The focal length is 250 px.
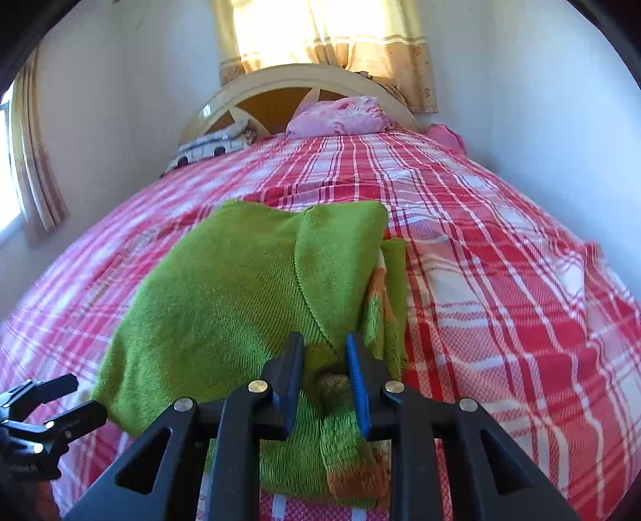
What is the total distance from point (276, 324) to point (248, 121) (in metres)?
1.742

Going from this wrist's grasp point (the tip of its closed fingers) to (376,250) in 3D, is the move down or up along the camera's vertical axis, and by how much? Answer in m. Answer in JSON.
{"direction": "up", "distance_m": 0.056}

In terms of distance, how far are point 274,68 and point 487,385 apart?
1.829 m

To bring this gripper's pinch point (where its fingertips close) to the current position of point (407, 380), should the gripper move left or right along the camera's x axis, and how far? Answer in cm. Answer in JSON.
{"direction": "right", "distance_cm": 4.7}

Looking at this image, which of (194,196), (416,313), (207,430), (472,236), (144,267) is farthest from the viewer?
(194,196)

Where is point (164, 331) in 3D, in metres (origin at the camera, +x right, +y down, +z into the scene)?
(-0.092, 0.032, 0.118)

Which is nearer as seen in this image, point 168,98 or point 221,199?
point 221,199

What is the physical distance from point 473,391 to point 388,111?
1.667 meters

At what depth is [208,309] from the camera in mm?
130

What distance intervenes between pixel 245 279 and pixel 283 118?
167.7cm

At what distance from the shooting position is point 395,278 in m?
0.198

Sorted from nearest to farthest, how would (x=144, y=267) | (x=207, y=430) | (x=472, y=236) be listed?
(x=207, y=430), (x=472, y=236), (x=144, y=267)

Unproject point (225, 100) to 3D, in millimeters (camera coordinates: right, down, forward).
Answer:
(-701, -1254, 1332)

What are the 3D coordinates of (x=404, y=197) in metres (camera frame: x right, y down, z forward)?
(0.122, -0.120, 0.350)

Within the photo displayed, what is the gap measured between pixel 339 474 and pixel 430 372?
0.262 ft

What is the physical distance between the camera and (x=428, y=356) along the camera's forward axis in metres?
0.138

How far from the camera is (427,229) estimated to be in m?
0.269

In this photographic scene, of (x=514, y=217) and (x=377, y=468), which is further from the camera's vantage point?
(x=514, y=217)

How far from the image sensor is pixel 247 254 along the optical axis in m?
0.171

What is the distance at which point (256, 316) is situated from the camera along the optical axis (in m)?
0.130

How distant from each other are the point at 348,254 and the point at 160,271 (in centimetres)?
13.9

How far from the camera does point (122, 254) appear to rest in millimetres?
366

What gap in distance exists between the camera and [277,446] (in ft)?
0.296

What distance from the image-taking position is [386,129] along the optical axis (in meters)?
1.127

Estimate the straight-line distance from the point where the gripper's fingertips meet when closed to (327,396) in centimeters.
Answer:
2.9

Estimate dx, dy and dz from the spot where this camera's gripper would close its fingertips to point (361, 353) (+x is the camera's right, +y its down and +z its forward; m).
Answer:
(0.015, -0.005, -0.032)

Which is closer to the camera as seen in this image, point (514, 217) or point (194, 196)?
point (514, 217)
